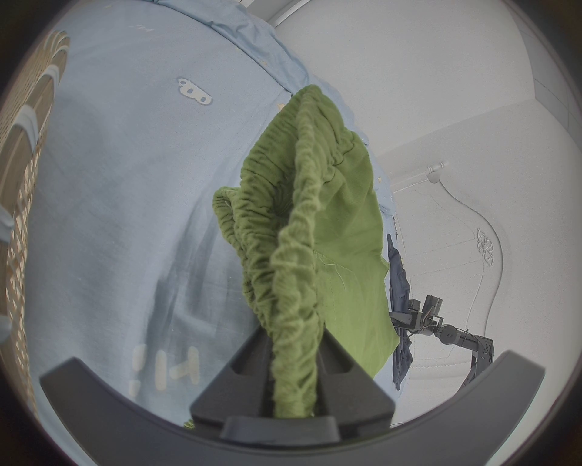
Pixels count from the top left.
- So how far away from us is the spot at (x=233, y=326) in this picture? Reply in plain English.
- Along the camera's viewing axis, the spot at (x=233, y=326) is 4.0 in out.
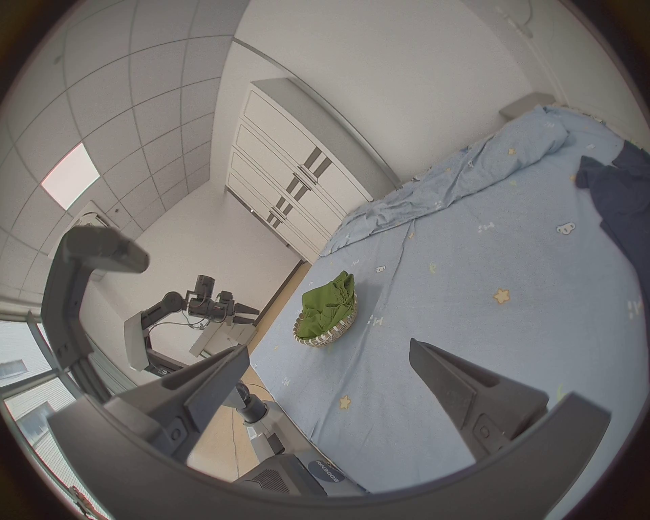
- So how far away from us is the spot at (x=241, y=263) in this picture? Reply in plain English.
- Along the camera's viewing axis, the spot at (x=241, y=263) is 135.7 in out.
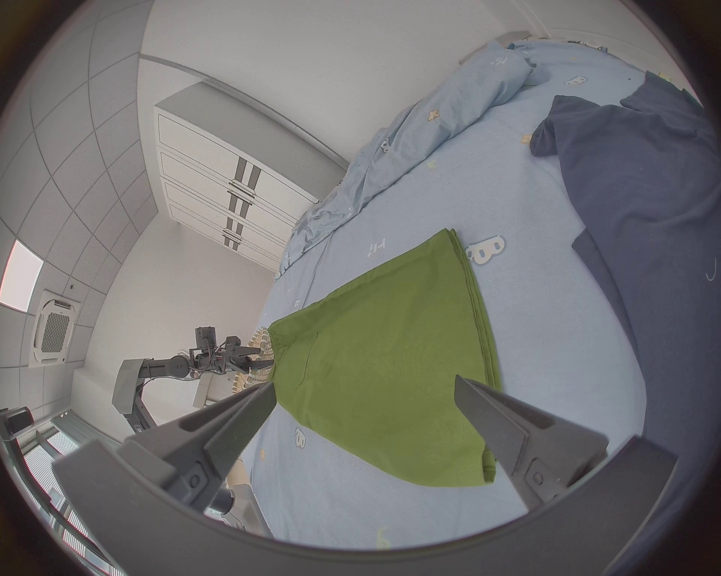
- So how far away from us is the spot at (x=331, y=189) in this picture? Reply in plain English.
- Along the camera's viewing axis, the spot at (x=331, y=189) is 54.9 in out.
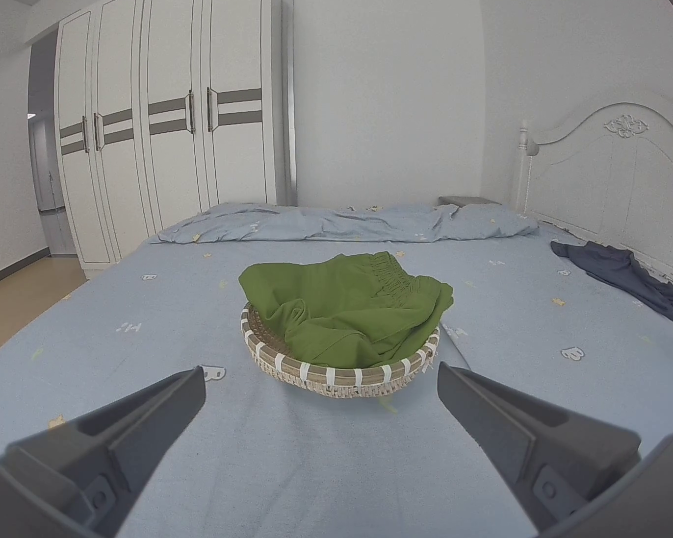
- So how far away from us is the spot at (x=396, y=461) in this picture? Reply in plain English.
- Along the camera's viewing axis, the spot at (x=396, y=461) is 9.2 in out.
